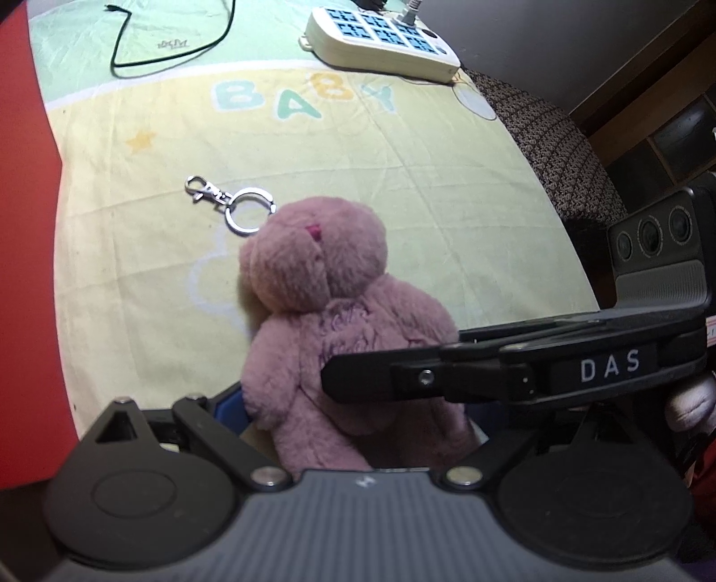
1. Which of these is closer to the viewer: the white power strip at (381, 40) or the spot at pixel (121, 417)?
The spot at pixel (121, 417) is nearer.
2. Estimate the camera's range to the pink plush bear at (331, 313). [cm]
Its depth is about 13.1 centimeters.
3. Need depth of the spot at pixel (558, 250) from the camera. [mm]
Looks like 295 millimeters.
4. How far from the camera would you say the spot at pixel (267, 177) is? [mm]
Roughly 195 millimeters.
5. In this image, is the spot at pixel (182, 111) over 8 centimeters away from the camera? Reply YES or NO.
YES
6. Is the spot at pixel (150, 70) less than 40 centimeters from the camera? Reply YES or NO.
YES
